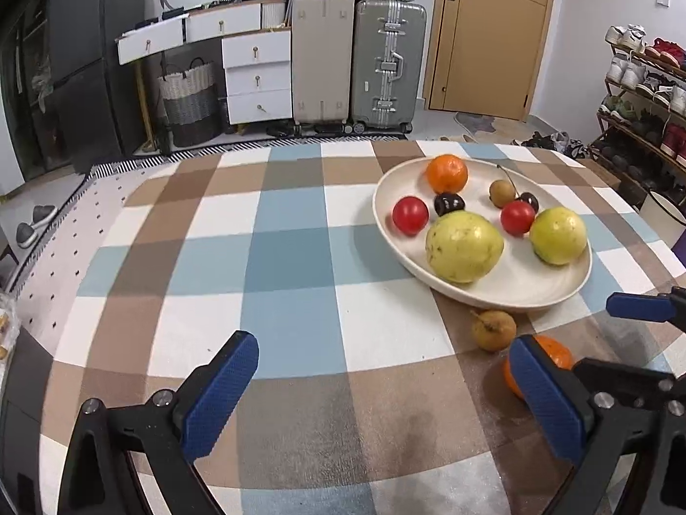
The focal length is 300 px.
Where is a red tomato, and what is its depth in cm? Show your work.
Location: (411, 213)
Edges: (397, 228), (423, 202)
Apparent size = √((423 − 397)² + (228 − 202)²) = 37 px
Real size ≈ 2.9 cm
Distance = focal length × real size / apparent size = 300 × 2.9 / 37 = 23.5 cm
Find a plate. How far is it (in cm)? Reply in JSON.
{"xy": [522, 283], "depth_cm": 21.6}
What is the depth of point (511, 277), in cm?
22.0
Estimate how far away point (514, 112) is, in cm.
208.7
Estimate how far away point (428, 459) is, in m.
0.124
